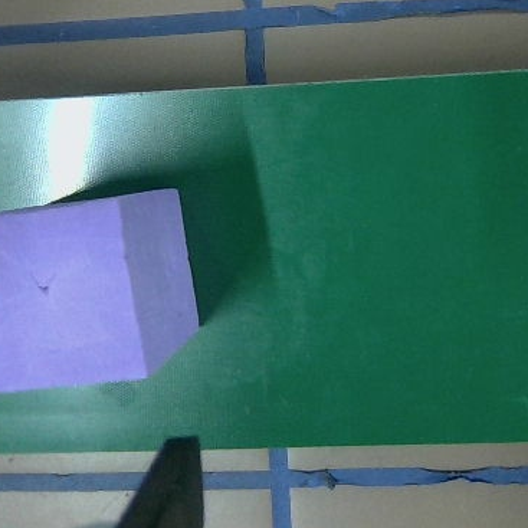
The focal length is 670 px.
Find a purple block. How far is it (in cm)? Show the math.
Pixel: (78, 292)
Endpoints: (64, 204), (91, 383)
Size in the image = √((91 - 64)² + (383 - 204)²) = 181 px
Real size ≈ 5.9 cm
Depth = focal length × real size / size in the image = 670 × 5.9 / 181 = 21.8 cm
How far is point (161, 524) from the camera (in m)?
0.12
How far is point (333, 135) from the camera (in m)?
0.27
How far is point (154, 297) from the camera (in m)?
0.23
